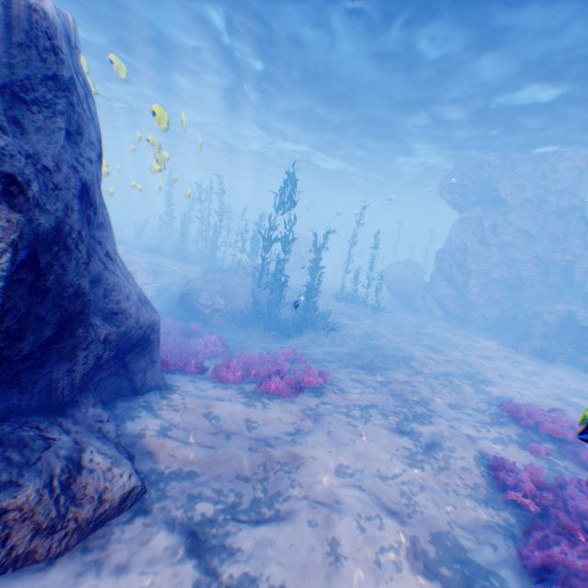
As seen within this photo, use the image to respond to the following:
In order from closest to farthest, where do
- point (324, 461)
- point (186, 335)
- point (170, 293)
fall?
point (324, 461), point (186, 335), point (170, 293)

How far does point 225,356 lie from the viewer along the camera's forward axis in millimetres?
12617

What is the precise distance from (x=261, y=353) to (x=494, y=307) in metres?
18.1

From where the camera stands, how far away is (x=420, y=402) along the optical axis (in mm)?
9008

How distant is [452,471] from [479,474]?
2.05 feet

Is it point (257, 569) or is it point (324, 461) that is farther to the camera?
point (324, 461)

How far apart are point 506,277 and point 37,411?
24660 mm

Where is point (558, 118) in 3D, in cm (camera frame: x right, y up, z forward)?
(1402, 929, 1560)

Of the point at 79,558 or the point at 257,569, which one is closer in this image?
the point at 79,558

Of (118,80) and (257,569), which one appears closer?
(257,569)

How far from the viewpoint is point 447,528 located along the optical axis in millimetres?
4906

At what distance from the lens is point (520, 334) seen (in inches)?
704

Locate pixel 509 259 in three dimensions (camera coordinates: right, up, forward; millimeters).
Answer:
(14794, 2366, 20188)

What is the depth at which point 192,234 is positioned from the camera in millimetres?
42406

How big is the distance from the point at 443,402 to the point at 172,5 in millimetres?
18906

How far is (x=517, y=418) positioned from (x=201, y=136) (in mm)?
35596

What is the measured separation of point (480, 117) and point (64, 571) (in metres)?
23.1

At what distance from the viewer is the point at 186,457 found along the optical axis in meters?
5.17

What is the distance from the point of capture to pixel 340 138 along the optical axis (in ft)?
80.8

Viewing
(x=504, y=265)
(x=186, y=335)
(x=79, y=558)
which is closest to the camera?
(x=79, y=558)

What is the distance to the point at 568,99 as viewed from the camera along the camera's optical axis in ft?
45.4

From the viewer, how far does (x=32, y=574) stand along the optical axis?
2.94 m

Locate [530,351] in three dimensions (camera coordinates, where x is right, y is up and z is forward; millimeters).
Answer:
(13743, -3336, 17078)
